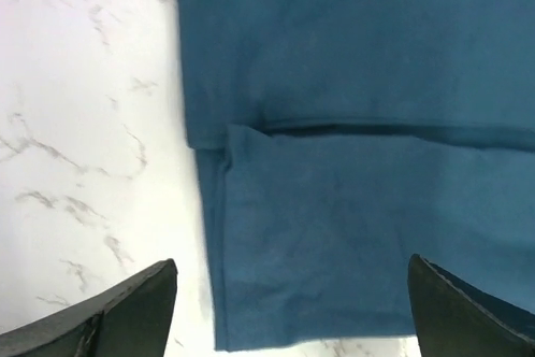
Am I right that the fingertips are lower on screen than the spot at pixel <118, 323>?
No.
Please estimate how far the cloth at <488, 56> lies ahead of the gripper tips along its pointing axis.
13.4 cm.
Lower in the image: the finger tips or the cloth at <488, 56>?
The finger tips.
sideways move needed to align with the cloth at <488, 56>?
10.9 cm to the right.
